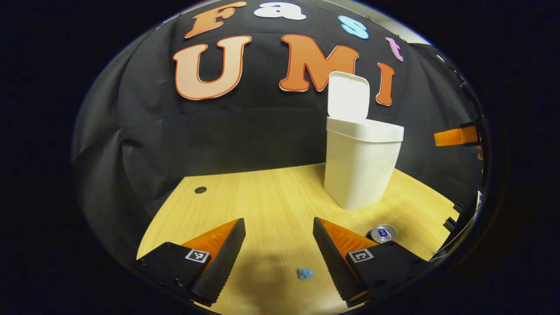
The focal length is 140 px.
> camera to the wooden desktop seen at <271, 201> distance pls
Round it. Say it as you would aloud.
Forty-three centimetres.
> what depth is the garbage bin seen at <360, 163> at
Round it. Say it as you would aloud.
Thirty centimetres.
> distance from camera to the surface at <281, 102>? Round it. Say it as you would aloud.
Fifty centimetres.
